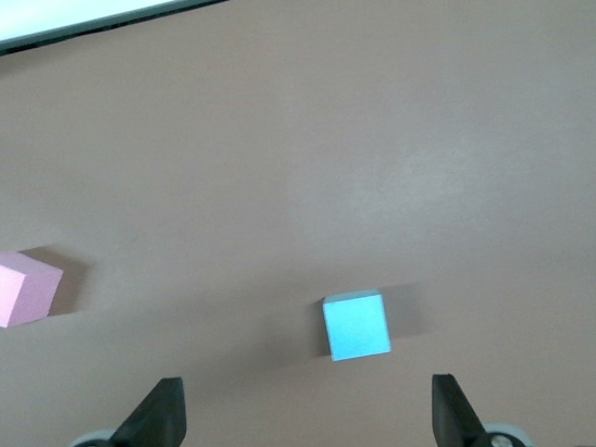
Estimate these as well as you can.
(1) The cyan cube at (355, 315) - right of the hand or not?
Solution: Yes
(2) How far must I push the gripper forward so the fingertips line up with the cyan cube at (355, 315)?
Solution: Moving straight along its axis, the tool tip reaches the level of the cyan cube at (355, 315) after 259 mm.
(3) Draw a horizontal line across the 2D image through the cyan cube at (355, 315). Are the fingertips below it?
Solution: Yes.
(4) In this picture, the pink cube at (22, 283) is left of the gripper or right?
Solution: Relative to my fingers, the pink cube at (22, 283) is on my left.
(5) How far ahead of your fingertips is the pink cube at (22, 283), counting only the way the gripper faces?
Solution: Along the gripper's pointing direction, the pink cube at (22, 283) lies ahead of the fingertips by 281 mm.
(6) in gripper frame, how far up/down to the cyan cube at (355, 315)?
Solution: The gripper's vertical error to the cyan cube at (355, 315), expressed in its own frame, is 60 mm down.
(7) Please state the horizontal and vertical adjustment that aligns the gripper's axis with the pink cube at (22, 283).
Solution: In gripper coordinates, pointing the fingers straight at the pink cube at (22, 283) calls for a shift of 322 mm to the left and 31 mm down.
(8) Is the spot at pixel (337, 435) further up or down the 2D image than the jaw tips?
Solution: In the 2D image, the spot at pixel (337, 435) appears further down.
